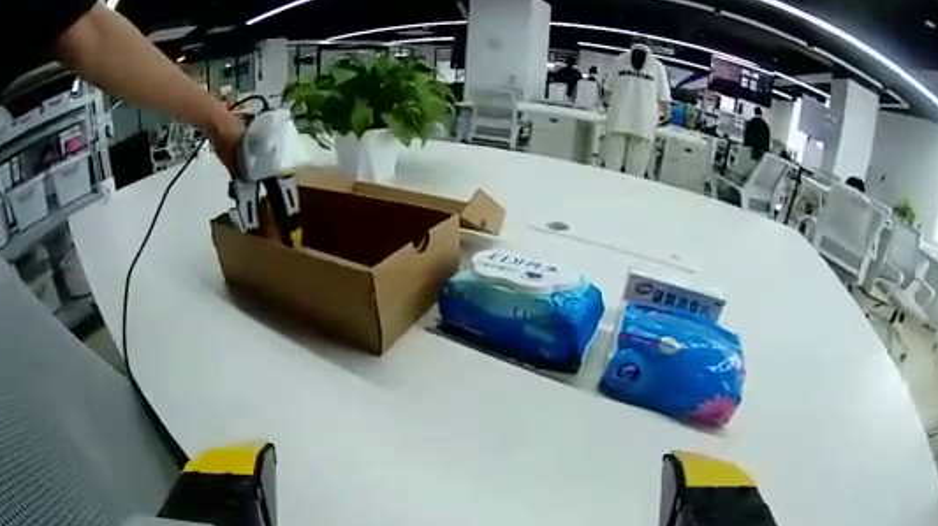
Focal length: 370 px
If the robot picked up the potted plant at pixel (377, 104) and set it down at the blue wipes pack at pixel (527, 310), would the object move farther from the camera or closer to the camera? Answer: Closer.
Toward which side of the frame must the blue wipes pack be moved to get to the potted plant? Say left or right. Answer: Left.
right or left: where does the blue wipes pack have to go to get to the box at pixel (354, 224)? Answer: Left.
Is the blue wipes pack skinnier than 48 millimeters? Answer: No.
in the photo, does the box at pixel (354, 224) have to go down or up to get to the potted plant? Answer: Up.
